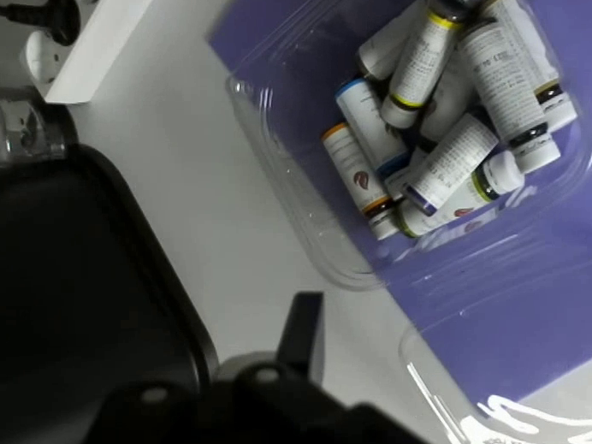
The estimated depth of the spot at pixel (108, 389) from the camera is 47.5 cm.
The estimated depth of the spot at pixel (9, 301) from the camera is 46.9 cm.
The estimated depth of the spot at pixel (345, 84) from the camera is 38.9 cm.
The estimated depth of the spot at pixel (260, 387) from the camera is 11.2 cm.
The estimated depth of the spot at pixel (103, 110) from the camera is 56.4 cm.
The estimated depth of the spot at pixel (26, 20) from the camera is 48.7 cm.
